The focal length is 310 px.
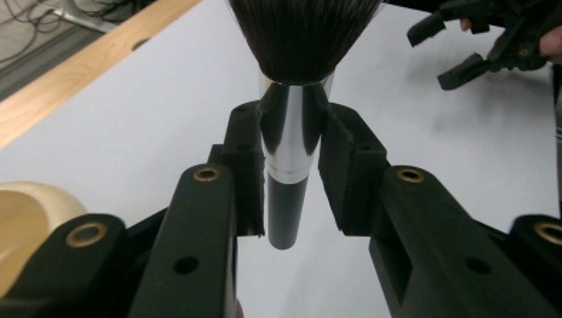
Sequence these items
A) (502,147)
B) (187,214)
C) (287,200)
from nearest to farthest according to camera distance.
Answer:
(187,214) < (287,200) < (502,147)

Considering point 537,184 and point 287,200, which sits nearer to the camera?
point 287,200

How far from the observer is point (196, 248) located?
5.7 cm

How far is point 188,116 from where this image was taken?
344 millimetres

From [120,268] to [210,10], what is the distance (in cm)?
50.5

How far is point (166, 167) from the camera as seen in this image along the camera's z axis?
0.300m

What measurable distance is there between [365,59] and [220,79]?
0.628 ft

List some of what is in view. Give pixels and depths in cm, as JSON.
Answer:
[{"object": "cream bowl", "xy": [14, 228], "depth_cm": 18.5}]

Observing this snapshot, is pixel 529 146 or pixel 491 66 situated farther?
pixel 529 146

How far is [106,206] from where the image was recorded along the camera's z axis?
27.2 cm

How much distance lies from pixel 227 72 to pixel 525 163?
341 millimetres

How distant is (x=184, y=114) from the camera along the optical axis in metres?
0.345

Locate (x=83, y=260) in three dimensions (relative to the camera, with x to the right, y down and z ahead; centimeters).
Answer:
(-3.5, 1.8, 5.4)

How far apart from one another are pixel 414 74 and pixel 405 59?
3.3 cm

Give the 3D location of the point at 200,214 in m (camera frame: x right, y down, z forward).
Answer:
(-0.017, 0.012, 0.065)

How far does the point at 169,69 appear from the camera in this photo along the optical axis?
39.5 centimetres

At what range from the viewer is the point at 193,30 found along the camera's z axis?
17.80 inches

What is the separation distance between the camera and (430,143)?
32.3 centimetres
